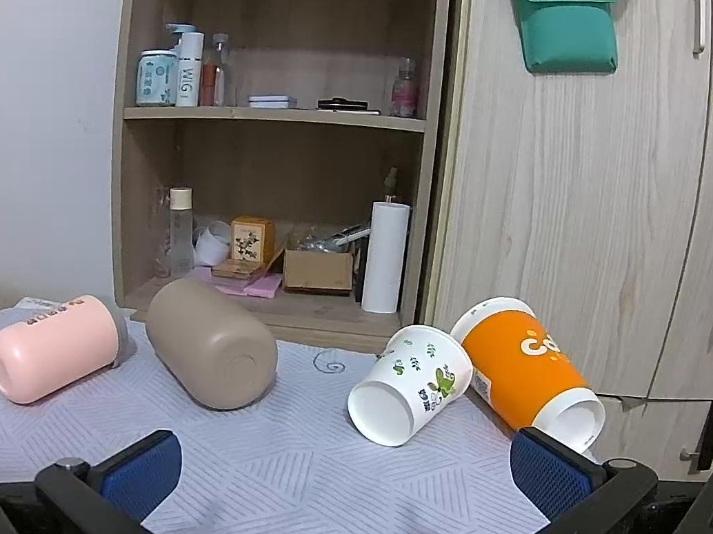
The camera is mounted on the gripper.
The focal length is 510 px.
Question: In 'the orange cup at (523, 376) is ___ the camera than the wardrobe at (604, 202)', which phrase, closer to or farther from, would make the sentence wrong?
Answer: farther from

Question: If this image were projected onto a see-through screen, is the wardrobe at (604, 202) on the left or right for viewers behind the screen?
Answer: left

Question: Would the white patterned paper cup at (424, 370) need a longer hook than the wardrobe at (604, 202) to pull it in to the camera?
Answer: no

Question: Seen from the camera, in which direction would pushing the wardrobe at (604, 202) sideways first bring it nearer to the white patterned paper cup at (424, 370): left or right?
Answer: left

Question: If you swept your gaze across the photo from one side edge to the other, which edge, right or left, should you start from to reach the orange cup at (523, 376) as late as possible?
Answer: left

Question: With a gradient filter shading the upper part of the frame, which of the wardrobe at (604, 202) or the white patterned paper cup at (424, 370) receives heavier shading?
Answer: the wardrobe

